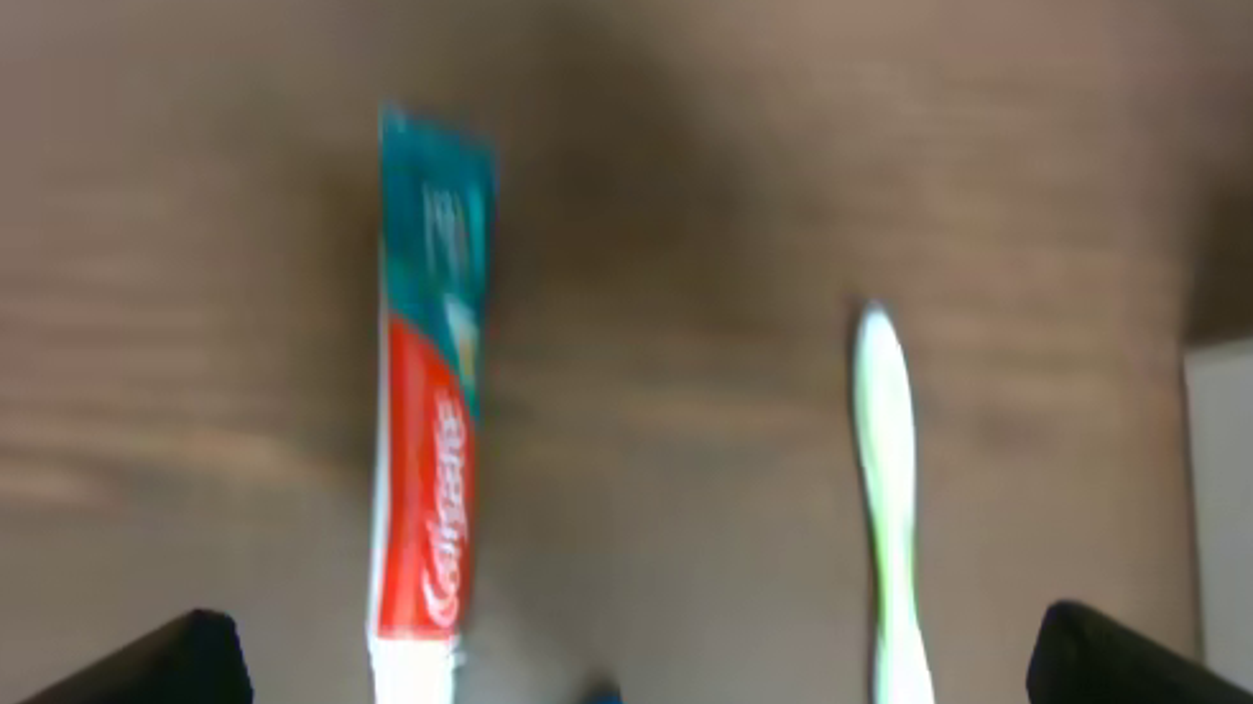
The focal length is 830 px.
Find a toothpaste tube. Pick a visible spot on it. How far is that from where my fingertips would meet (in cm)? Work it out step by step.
Where the fingertips would meet: at (611, 650), depth: about 9.5 cm
Toothpaste tube: at (435, 161), depth: about 20.5 cm
Ahead = object depth - fingertip depth = 20.5 - 9.5 = 11.0 cm
Right of the fingertips: about -4.5 cm
Down from the fingertips: about -8.2 cm
Total distance = sqrt(ahead^2 + right^2 + down^2) = sqrt(11.0^2 + (-4.5)^2 + (-8.2)^2) = 14.4 cm
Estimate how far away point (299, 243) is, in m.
0.216
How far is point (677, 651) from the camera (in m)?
0.207
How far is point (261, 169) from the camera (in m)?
0.218
